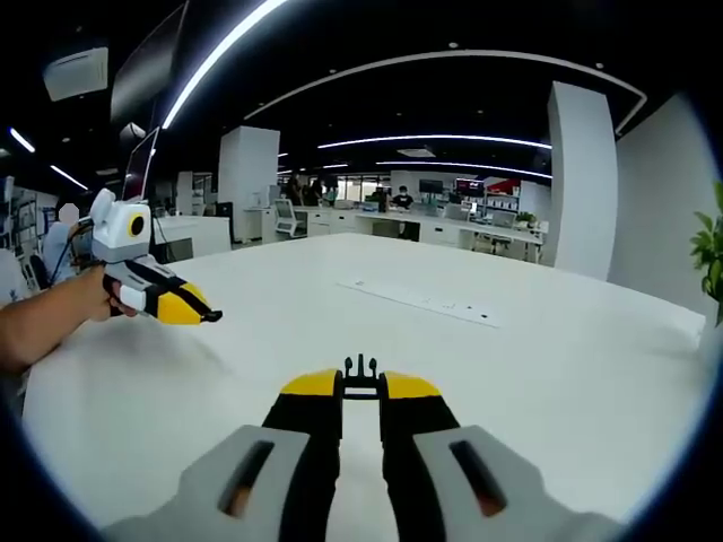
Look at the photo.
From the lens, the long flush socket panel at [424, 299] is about 38.8cm away.
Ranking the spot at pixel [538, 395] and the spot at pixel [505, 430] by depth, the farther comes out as the spot at pixel [538, 395].
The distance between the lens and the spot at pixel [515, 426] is 13.3cm.
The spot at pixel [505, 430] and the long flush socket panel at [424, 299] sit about 26.8cm from each other.
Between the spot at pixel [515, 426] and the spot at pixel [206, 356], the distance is 30.3cm.
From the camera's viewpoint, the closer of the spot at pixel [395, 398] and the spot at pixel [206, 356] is the spot at pixel [395, 398].
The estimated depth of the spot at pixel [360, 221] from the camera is 298.7cm.
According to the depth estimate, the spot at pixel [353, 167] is 486.5cm from the camera.
